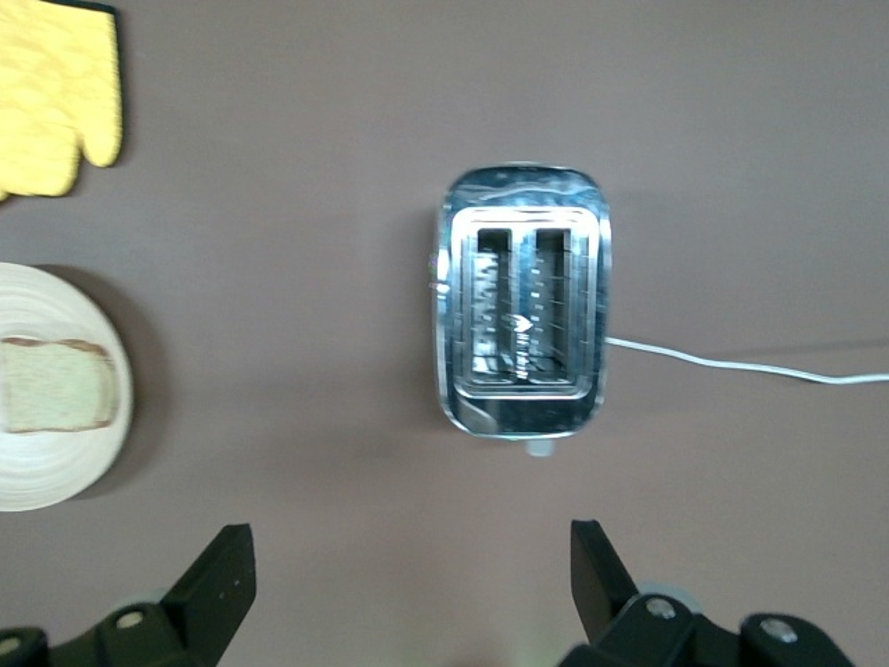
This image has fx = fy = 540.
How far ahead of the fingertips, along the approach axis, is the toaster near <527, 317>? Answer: about 325 millimeters
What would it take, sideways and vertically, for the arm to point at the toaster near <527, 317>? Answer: 85 millimeters to the right, 39 millimeters up
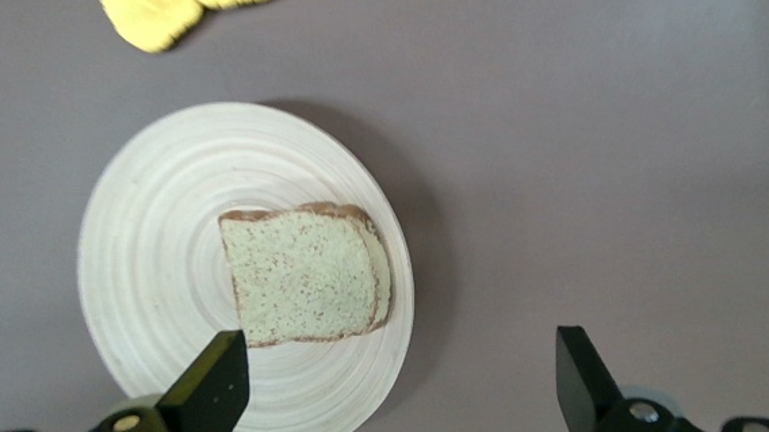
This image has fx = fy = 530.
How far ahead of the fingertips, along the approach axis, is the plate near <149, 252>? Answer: about 295 millimeters
